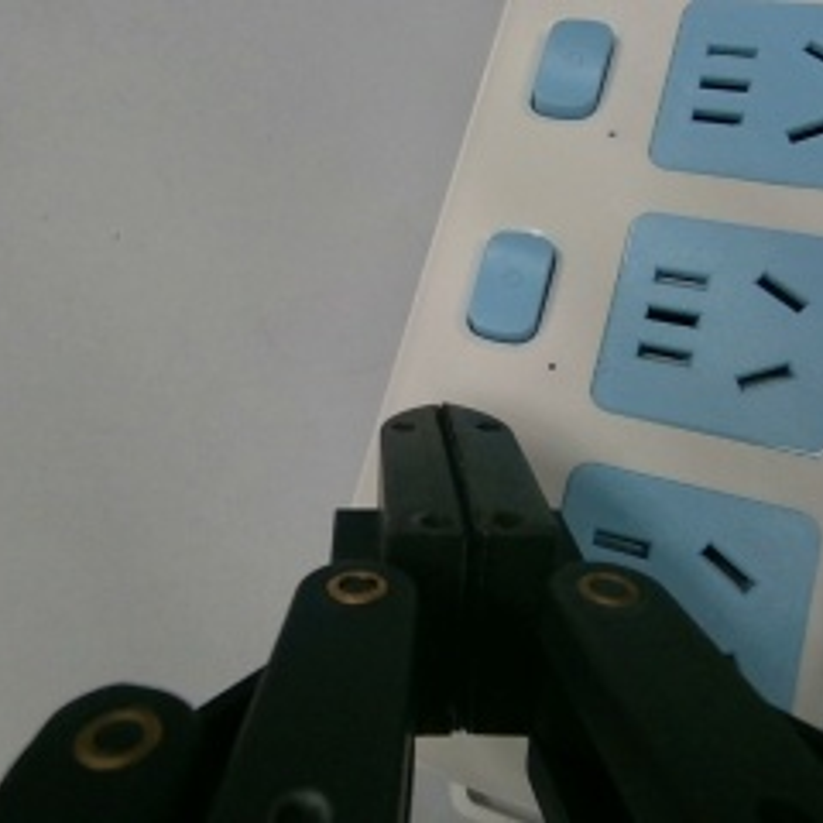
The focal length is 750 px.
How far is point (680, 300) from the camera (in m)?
0.113
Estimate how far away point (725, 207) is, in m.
0.116
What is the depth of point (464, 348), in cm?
12.0
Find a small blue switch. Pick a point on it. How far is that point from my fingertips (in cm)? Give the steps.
Where the fingertips would meet: pixel (421, 454), depth ≈ 11.2 cm
Small blue switch: pixel (512, 289), depth ≈ 11.9 cm
Forward = object depth - fingertip depth = 11.9 - 11.2 = 0.7 cm
Right of the fingertips ≈ 1.5 cm
Down from the fingertips ≈ -2.6 cm
Distance = √(forward² + right² + down²) = √(0.7² + 1.5² + (-2.6)²) = 3.1 cm
